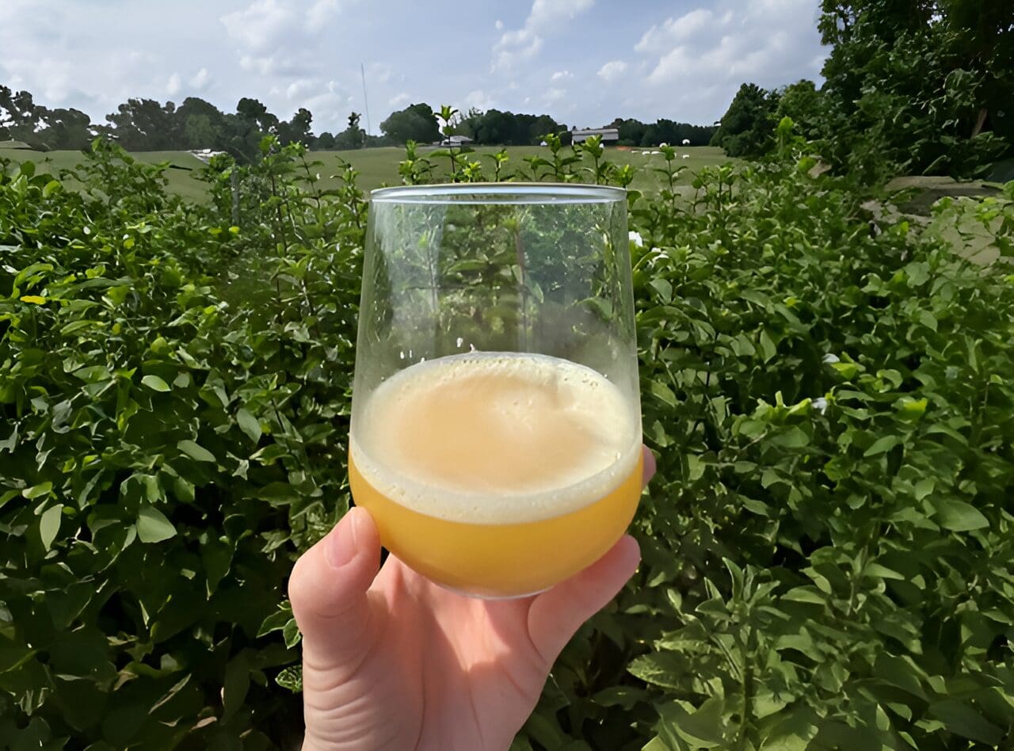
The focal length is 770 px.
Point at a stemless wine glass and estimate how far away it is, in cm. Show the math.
Position in the image: (498, 381)
Endpoints: (495, 597), (498, 184)
Size in pixels = √((498 - 495)² + (597 - 184)²) = 413 px
Physical size ≈ 12.4 cm
Distance from the camera = focal length × physical size / size in pixels = 770 × 12.4 / 413 = 23.1 cm
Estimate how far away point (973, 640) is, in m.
0.300
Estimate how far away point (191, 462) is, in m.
0.328
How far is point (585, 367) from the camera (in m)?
0.252
